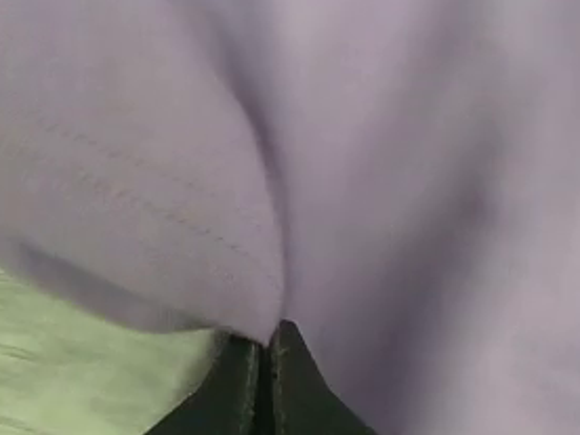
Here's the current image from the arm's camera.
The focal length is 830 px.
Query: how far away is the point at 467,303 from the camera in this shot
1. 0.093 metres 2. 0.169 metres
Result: 2
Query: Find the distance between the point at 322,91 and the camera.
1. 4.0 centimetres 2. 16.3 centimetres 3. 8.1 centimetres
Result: 2
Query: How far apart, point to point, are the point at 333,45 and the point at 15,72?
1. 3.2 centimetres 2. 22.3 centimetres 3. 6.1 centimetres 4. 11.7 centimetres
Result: 3
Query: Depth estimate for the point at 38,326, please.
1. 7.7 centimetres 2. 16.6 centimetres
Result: 2
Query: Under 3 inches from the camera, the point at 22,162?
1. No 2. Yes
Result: 1
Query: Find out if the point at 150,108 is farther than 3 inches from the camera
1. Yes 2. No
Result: 1
